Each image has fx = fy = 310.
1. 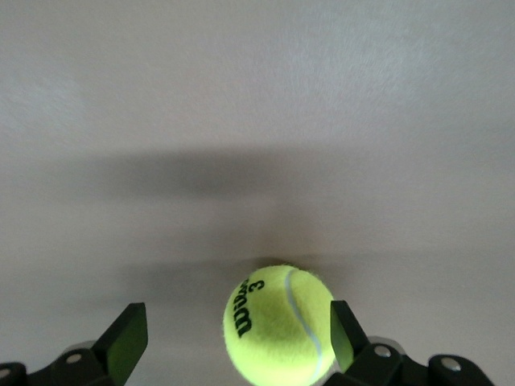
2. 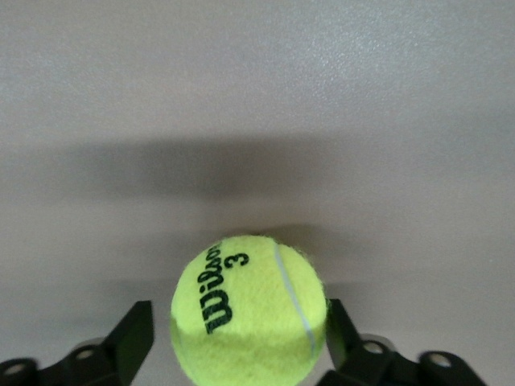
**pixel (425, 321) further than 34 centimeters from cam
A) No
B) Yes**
A)

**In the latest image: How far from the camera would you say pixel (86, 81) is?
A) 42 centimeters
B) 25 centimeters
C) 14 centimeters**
C)

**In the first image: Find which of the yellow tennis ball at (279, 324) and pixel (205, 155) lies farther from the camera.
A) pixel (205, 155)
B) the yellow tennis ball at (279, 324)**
A)

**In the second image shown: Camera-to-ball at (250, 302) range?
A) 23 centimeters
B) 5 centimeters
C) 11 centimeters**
C)

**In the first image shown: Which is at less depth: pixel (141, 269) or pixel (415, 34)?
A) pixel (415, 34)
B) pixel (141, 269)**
A)

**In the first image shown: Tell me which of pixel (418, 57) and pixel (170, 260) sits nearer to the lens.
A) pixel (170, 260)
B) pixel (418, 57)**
B)

